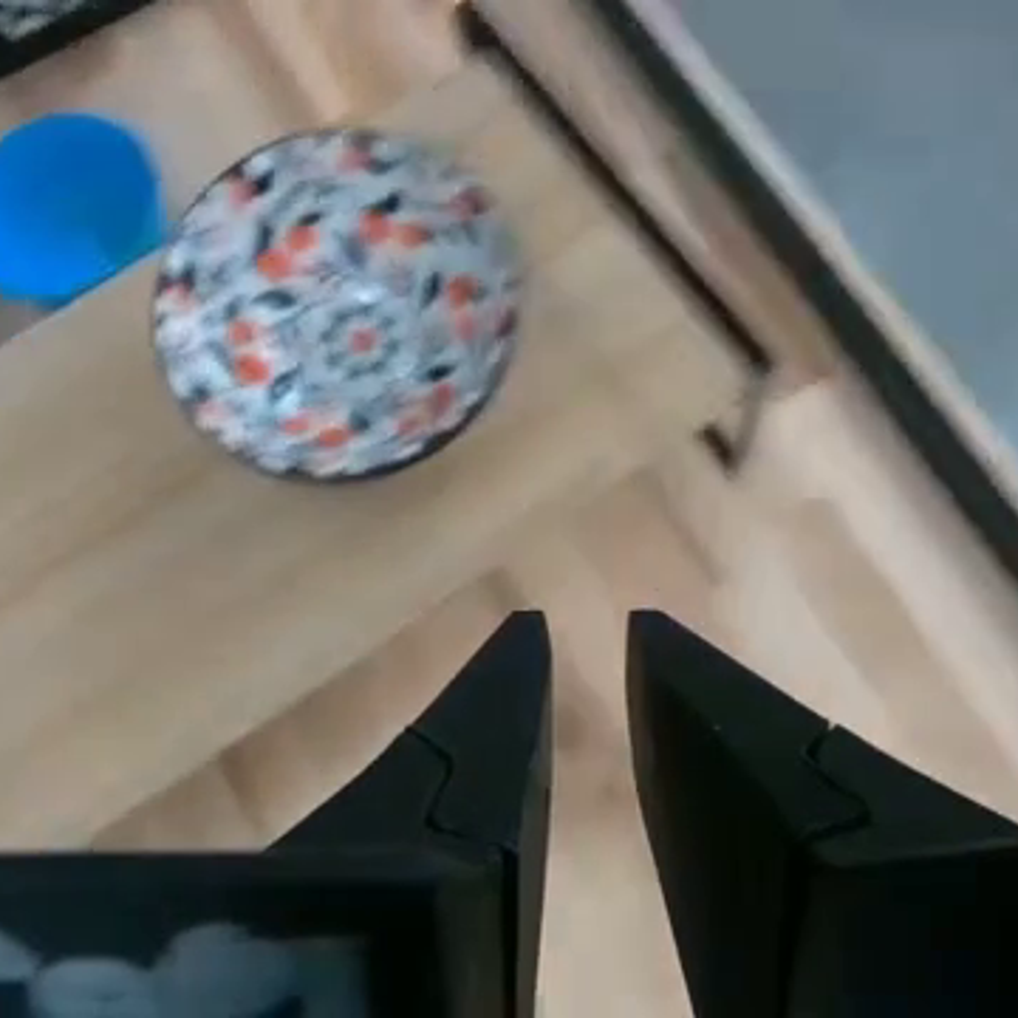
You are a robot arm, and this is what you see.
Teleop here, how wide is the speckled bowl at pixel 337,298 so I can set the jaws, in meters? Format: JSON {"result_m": 0.119}
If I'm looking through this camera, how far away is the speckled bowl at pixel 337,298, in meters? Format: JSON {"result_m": 0.343}
